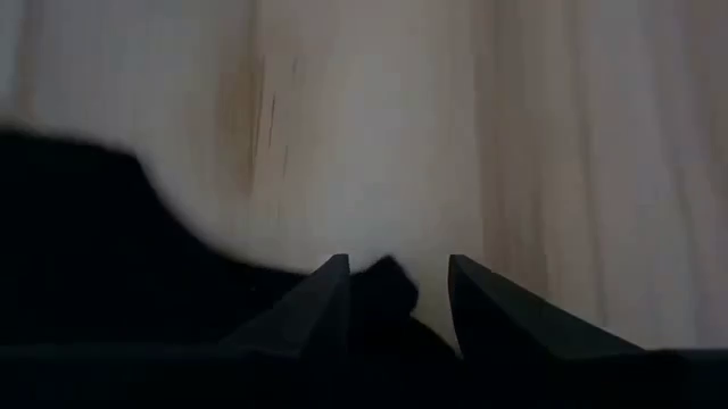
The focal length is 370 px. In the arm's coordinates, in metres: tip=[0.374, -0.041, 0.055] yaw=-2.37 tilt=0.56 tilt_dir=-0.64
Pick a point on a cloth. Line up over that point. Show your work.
Cloth: pixel (385, 283)
Spot straight below the gripper: (401, 272)
Gap right in the picture ≈ -0.008 m
Gap up in the picture ≈ -0.005 m
Picture right, in the arm's axes = (cos(yaw), sin(yaw)) = (cos(-2.37), sin(-2.37)) = (-0.717, -0.697)
Picture up, in the arm's axes = (-sin(yaw), cos(yaw)) = (0.697, -0.717)
Move = gap right × picture right + gap up × picture up = -0.008 × (-0.717, -0.697) + (-0.005) × (0.697, -0.717) = (0.002, 0.009) m
New position = tip + move = (0.374, -0.041) + (0.002, 0.009) = (0.376, -0.032) m
Length of the move = √(0.002² + 0.009²) = 0.009 m
Lined up before moving (within 0.02 m)? 0.009 < 0.02, so yes
